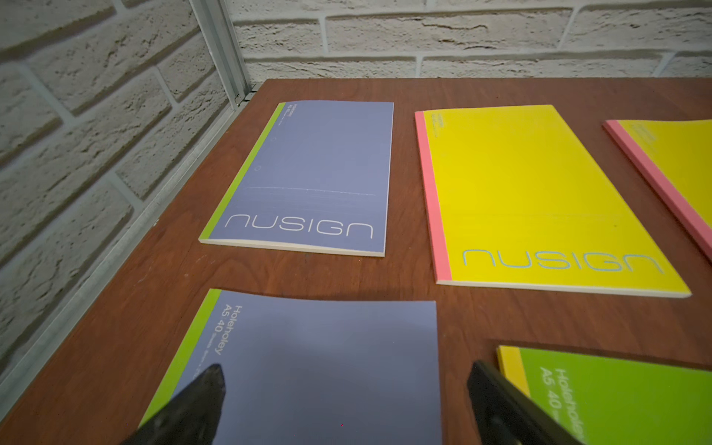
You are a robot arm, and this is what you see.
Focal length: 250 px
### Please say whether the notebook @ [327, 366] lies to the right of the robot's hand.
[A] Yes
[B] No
[B]

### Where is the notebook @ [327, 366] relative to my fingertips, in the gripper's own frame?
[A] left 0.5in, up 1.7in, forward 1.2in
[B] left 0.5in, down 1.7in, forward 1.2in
[B]

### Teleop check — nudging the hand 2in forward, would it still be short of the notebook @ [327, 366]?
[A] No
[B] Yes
[A]

